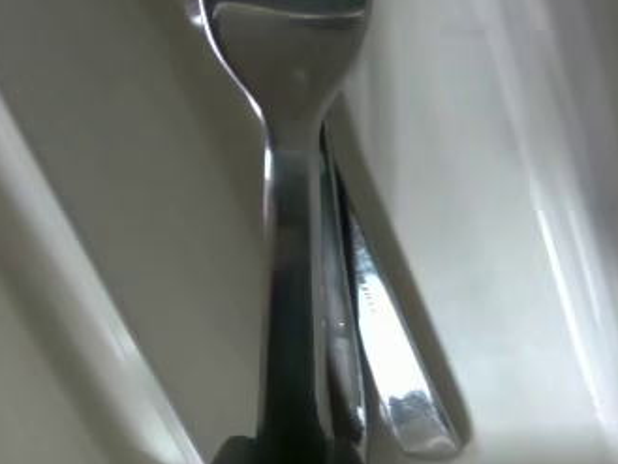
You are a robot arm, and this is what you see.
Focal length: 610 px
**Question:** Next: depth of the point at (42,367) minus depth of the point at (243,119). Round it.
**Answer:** Around 6 centimetres, I think.

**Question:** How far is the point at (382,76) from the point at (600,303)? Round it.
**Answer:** I'd say 7 centimetres.

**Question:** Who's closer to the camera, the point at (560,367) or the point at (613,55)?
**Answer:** The point at (613,55).

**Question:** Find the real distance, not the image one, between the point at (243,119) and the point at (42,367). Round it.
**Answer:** About 13 centimetres, straight-line.

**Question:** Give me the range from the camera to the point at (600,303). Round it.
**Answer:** Close to 14 centimetres.

